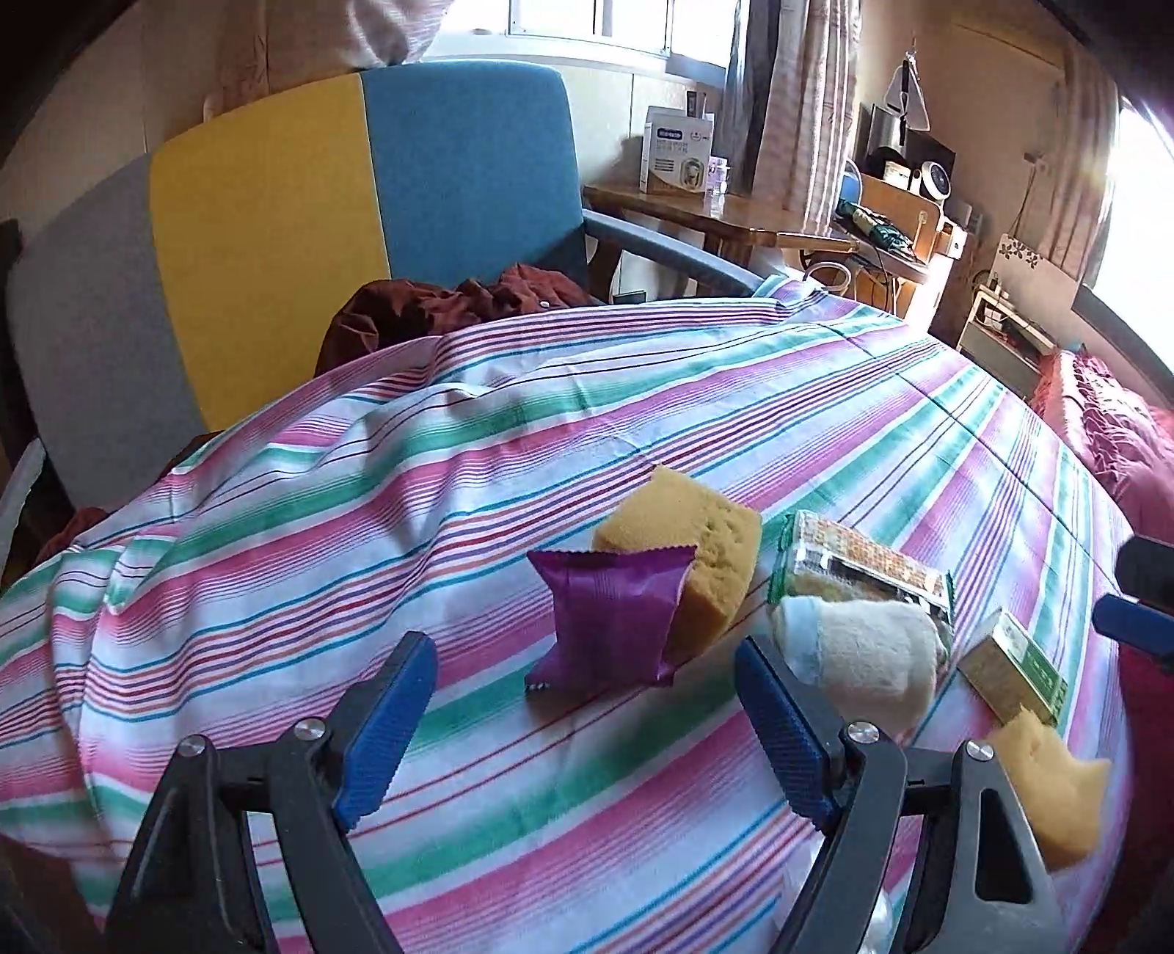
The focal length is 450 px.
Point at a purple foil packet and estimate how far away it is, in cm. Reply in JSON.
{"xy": [613, 601], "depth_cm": 13.9}
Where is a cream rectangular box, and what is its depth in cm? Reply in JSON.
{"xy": [679, 144], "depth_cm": 76.1}
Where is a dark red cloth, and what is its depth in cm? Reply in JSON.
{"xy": [389, 312], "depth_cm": 41.5}
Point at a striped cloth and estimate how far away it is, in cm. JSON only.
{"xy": [385, 501], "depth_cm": 21.0}
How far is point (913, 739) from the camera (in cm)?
14.2
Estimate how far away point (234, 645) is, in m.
0.155
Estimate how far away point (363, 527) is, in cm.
20.3
